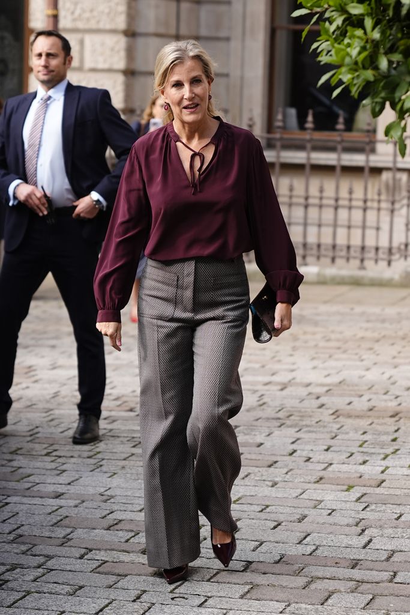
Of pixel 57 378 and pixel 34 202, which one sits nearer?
pixel 34 202

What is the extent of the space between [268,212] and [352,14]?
1663 millimetres

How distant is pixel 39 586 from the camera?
7.17 meters

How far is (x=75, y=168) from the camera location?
418 inches

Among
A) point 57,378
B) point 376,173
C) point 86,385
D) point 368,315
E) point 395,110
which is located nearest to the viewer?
point 395,110

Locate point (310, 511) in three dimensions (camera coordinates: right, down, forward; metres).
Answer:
(0.44, 0.86, 8.63)

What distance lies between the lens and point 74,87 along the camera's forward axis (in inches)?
426

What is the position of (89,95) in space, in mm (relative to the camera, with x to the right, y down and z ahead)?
(-600, -1099, 10650)

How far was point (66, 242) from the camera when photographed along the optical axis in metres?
10.5

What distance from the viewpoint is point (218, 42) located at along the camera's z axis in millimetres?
25392

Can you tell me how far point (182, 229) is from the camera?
7155 millimetres

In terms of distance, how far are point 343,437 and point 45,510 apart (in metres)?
2.48

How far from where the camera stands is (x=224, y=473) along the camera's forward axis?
24.0 ft

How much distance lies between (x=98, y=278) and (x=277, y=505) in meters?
1.77

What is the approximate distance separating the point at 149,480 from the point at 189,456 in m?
0.18

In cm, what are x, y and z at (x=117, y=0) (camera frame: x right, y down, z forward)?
(-100, -350, 2347)

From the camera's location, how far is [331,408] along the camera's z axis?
471 inches

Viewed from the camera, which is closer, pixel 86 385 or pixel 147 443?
pixel 147 443

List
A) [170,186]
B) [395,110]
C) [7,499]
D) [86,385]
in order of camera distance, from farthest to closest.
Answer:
1. [86,385]
2. [7,499]
3. [170,186]
4. [395,110]

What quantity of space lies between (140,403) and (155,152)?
2.93 ft

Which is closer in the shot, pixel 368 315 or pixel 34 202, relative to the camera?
pixel 34 202

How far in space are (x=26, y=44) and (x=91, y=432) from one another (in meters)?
15.1

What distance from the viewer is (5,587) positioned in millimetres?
7149
